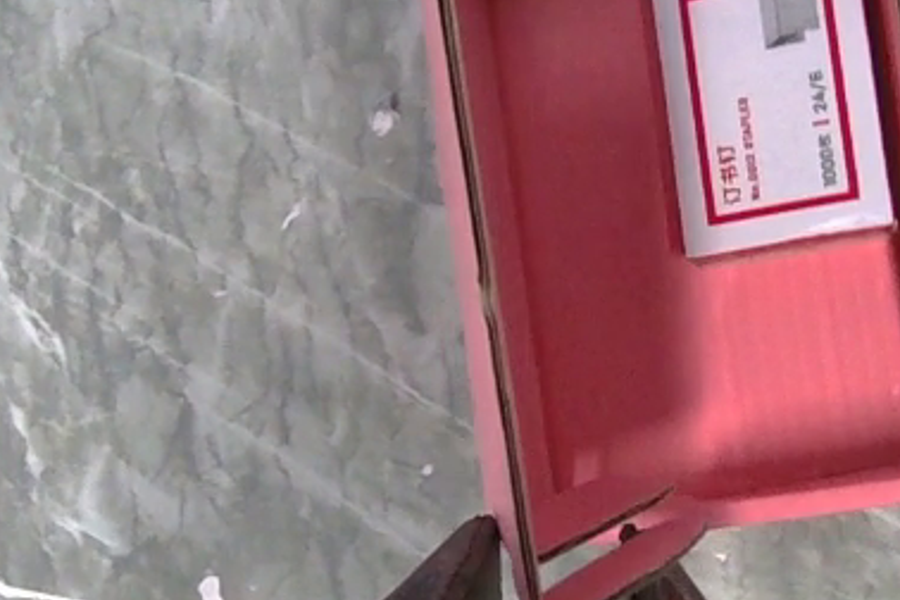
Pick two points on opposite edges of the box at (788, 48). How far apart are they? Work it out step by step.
Actual size: about 3.6 cm
Edges: (662, 66), (867, 37)
Apparent size = sqrt((867 - 662)^2 + (66 - 37)^2) = 207 px
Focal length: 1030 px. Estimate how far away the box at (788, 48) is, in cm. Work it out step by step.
Depth = focal length * actual size / apparent size = 1030 * 3.6 / 207 = 17.9 cm
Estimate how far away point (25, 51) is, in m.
0.244
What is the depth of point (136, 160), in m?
0.236
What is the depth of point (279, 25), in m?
0.226
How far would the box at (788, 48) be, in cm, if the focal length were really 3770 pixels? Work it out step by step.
Depth = focal length * actual size / apparent size = 3770 * 3.6 / 207 = 65.6 cm
